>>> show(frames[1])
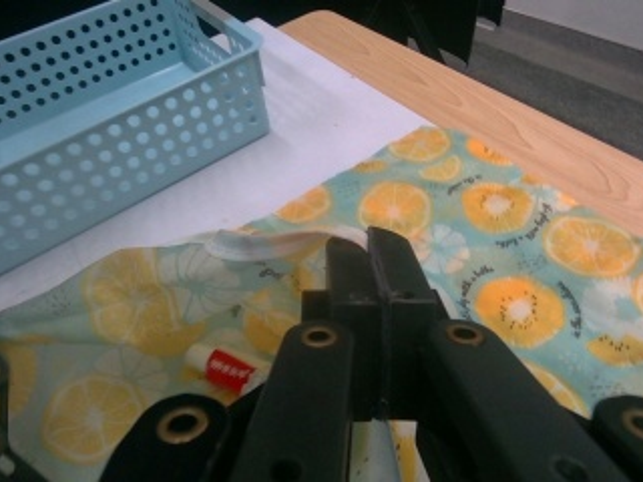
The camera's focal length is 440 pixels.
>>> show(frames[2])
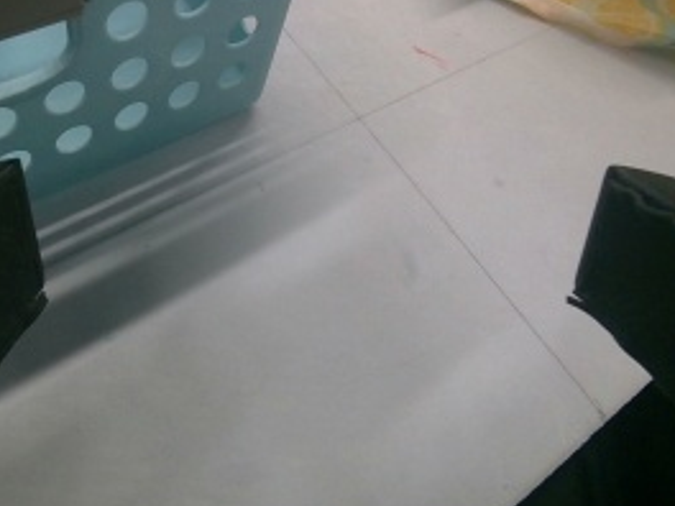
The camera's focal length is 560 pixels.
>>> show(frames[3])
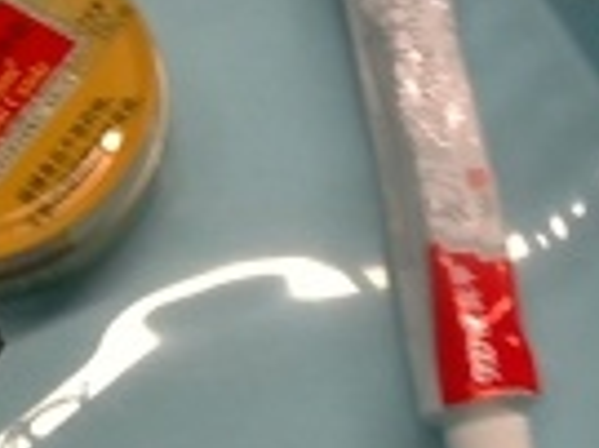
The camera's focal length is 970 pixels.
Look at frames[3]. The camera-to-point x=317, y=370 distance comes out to 18.4 cm.
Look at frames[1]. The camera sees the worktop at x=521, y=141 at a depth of 37.8 cm.
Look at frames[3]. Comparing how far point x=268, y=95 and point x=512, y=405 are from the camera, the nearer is point x=512, y=405.
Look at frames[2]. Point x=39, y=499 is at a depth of 11.0 cm.
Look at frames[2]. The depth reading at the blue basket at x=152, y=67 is 11.8 cm.
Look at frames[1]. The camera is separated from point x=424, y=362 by 7.3 cm.
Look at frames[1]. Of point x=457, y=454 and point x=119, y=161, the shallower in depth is point x=457, y=454.
